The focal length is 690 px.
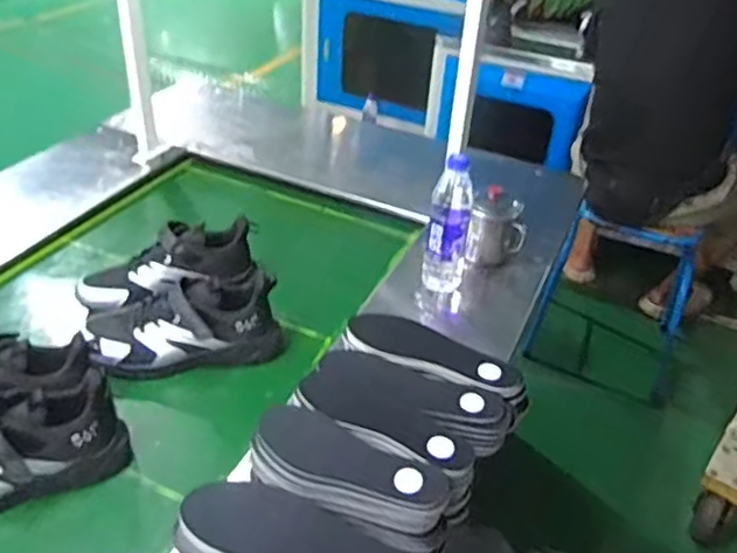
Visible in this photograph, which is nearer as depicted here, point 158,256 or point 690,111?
point 158,256

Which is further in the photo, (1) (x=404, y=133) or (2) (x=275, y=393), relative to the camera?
(1) (x=404, y=133)

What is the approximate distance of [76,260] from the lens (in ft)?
3.73

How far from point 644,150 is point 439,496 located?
4.097ft

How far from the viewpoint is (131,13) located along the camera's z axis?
3.973 feet

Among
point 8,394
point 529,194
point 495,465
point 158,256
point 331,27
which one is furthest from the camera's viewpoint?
point 331,27

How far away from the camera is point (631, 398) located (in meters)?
1.90

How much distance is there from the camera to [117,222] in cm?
123.0

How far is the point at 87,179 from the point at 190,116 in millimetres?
316

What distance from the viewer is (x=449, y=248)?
1.03m

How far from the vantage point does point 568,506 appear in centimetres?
148.8

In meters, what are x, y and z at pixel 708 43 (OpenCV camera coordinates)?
(0.767, -0.527, 1.579)

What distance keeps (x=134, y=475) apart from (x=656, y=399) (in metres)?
1.49

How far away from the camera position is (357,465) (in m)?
0.72

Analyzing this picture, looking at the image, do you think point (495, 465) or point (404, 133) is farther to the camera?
point (404, 133)

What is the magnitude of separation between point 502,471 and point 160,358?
2.998 ft

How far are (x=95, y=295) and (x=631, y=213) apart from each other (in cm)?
123.6

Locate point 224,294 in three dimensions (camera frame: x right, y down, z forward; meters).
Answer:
(-0.194, 0.023, 0.926)

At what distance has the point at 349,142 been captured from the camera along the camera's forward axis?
2.85m

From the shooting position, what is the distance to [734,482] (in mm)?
1439

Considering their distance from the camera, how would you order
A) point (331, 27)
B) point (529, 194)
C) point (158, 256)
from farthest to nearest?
point (331, 27) > point (529, 194) > point (158, 256)

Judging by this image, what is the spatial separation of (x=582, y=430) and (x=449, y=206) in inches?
42.39

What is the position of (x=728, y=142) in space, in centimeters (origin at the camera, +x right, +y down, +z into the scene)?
(80.2, -30.1, 156.3)
